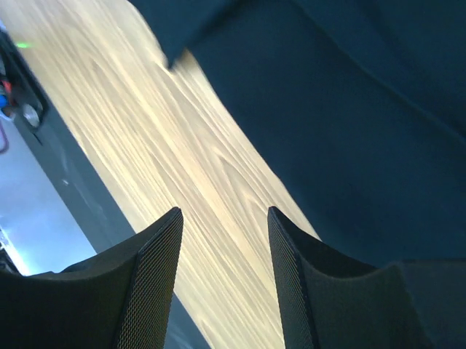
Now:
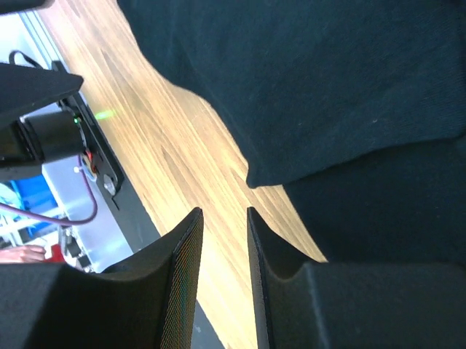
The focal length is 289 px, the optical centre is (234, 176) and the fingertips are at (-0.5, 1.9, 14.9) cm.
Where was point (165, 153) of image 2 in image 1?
[95, 66]
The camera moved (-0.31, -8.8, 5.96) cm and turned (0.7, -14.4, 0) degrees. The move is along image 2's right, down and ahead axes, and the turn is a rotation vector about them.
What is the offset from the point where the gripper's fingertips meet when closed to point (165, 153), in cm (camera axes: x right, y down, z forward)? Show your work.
Same point in image 1: (95, 66)
Lens distortion: small
Corrected for the turn = (95, 66) rotated by (-0.7, 14.4, 0) degrees = (177, 79)
Disparity in y = 79 - 153 = -74 px
Pixels from centre = 79 - 176 = -97 px
Depth = (focal length * move down - pixels from centre * move ahead) / disparity = (289 * (-8.8) - (-97) * 5.96) / (-74) = (-2543.2 - (-578.12)) / (-74) = -1965.08 / (-74) = 26.6 cm
Right of the camera = (x - centre x) * depth / focal length = (165 - 234) * 26.6 / 289 = -6.4 cm
Down from the camera = (y - centre y) * depth / focal length = (153 - 176) * 26.6 / 289 = -2.1 cm
From the fingertips = (right, down, depth) - fingertips = (-6.4, -2.1, 26.6) - (-0.5, 1.9, 14.9) = (-5.9, -4.0, 11.7) cm
Between the fingers? no
